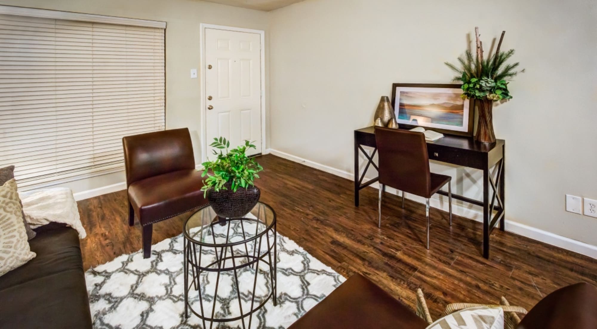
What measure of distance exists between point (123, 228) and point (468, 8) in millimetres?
3416

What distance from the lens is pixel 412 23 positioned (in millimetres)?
2908

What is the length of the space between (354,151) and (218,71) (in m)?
2.33

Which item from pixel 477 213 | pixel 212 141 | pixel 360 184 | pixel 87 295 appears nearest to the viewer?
pixel 87 295

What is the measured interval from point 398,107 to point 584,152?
1.46 metres

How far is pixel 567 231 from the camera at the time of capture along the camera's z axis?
226 centimetres

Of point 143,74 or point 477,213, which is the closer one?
point 477,213

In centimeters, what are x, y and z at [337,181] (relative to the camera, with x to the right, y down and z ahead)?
(47, 21, 376)

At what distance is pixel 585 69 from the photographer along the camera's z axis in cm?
205

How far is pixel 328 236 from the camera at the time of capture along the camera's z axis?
8.20ft

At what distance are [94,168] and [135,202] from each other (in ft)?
4.97

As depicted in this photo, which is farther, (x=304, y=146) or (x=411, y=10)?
(x=304, y=146)

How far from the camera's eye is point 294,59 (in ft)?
14.3

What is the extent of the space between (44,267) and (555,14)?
3363 mm

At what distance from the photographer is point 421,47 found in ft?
9.42

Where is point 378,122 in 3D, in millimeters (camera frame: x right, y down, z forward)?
(787, -413, 3014)

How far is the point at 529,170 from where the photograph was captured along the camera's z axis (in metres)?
2.39

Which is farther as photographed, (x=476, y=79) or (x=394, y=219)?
(x=394, y=219)

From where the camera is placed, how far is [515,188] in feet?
8.16

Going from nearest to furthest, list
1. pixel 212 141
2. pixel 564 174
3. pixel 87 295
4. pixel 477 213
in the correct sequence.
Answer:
pixel 87 295
pixel 564 174
pixel 477 213
pixel 212 141

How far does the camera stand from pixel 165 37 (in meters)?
3.64

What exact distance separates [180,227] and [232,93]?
2413 mm

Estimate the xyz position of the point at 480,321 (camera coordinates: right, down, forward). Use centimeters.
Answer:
(45, 39, 76)
